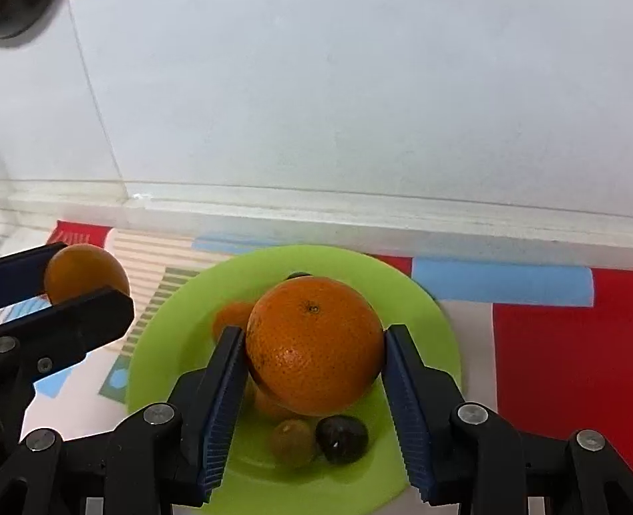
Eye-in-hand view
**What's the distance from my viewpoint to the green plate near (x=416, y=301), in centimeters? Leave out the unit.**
29

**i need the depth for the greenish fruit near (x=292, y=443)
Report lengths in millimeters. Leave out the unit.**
211

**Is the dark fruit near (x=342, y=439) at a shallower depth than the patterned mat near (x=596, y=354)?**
Yes.

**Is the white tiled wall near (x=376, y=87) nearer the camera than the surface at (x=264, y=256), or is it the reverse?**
white tiled wall near (x=376, y=87)

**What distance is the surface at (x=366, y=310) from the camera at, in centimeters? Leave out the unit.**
11

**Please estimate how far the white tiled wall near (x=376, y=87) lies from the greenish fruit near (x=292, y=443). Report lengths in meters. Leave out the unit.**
0.23

